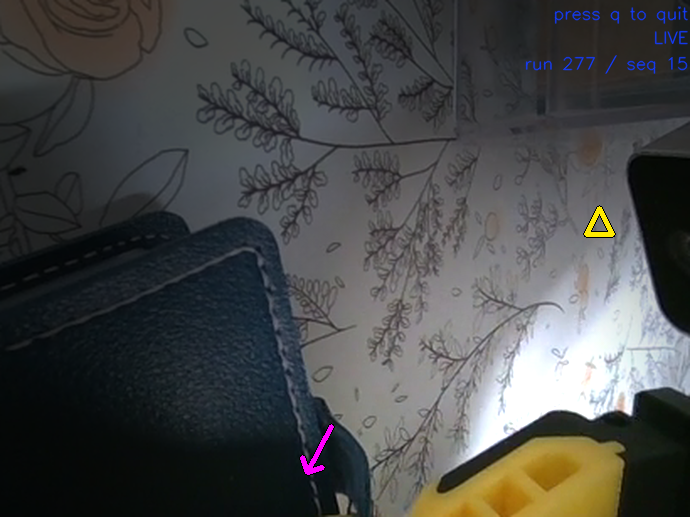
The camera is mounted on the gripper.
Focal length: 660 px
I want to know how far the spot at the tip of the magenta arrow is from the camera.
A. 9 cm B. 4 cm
A. 9 cm
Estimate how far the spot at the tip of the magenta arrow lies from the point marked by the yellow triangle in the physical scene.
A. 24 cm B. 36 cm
A. 24 cm
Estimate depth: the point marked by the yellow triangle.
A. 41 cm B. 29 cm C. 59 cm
B. 29 cm
